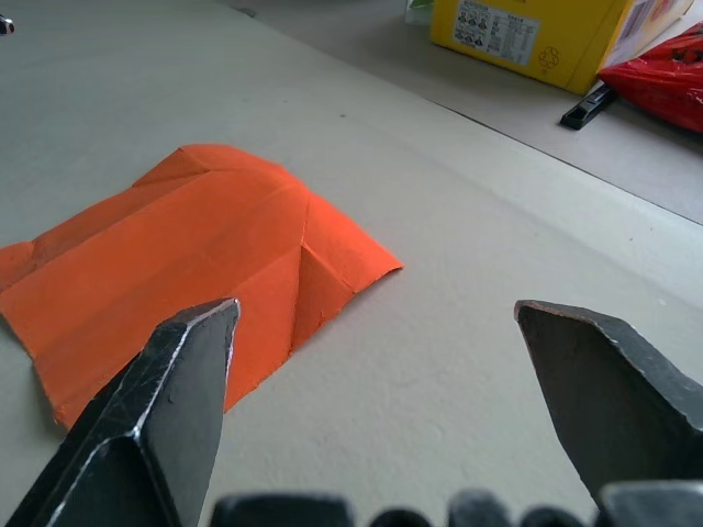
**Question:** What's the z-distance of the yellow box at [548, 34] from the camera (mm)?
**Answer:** 291 millimeters

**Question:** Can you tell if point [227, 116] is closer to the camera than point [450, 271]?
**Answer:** no

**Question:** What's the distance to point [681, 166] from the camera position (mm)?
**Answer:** 246 millimeters

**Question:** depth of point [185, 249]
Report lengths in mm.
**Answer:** 196 millimeters

